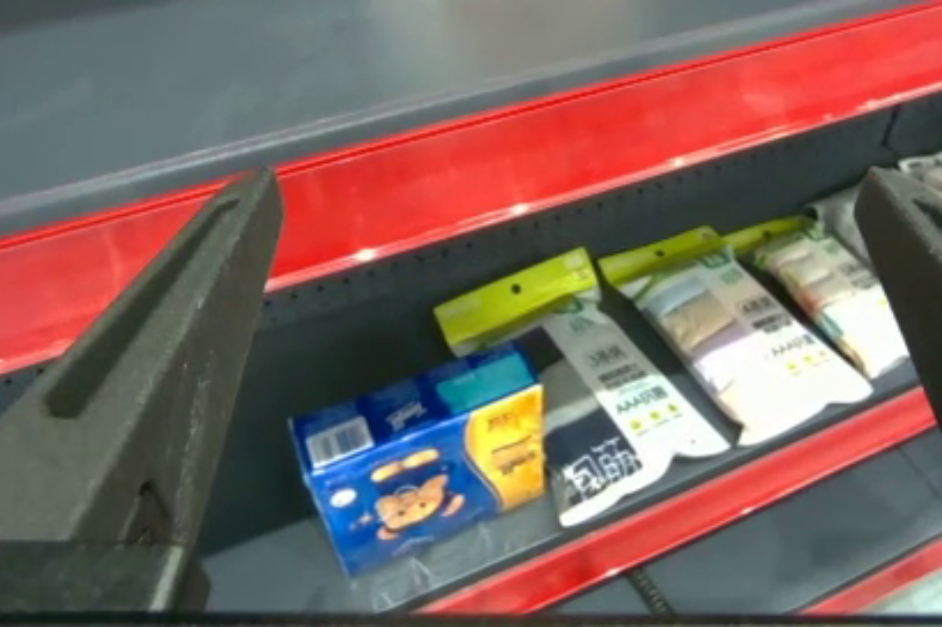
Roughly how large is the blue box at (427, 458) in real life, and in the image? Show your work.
True size ≈ 15.7 cm
Opposite edges: (314, 500), (539, 418)
Apparent size = √((539 − 314)² + (500 − 418)²) = 239 px
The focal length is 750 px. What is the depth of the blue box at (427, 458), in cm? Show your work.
Depth = focal length × true size / apparent size = 750 × 15.7 / 239 = 49.3 cm
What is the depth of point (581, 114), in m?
0.276
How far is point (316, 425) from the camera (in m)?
0.489
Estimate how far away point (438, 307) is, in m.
0.717
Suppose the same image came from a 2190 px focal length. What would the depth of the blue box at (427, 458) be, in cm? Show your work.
Depth = focal length × true size / apparent size = 2190 × 15.7 / 239 = 143.9 cm
